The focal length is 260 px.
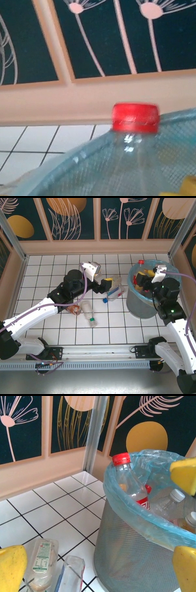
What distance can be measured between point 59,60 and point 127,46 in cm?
16.4

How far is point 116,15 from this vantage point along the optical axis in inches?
20.78

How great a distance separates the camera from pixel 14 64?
0.647m

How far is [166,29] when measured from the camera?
0.524 m

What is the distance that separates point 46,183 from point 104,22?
44.1 centimetres

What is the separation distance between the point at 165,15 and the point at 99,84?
214 mm

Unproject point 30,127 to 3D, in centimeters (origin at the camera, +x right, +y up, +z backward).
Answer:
(-18.6, -8.2, -69.7)

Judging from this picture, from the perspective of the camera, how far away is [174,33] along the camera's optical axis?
526 mm

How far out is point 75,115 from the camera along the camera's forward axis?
702 mm

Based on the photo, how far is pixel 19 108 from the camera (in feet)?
2.400

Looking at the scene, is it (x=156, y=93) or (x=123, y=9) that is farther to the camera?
(x=156, y=93)

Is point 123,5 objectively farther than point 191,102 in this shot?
No

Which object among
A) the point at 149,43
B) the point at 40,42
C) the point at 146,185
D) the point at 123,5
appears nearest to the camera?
the point at 146,185

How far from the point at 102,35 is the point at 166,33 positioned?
129 mm

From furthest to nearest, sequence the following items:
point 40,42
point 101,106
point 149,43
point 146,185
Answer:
point 101,106 → point 40,42 → point 149,43 → point 146,185

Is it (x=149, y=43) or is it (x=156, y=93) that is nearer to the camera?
(x=149, y=43)

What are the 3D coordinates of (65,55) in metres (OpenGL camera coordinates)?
(-0.078, 0.098, -0.605)

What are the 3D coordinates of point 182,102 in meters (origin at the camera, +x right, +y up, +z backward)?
(0.195, -0.012, -0.613)

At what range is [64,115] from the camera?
2.331ft

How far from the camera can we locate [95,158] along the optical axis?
0.174 meters

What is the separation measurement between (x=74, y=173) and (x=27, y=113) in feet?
1.968

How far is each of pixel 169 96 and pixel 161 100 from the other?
0.022 m

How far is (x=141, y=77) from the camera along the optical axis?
0.598 metres
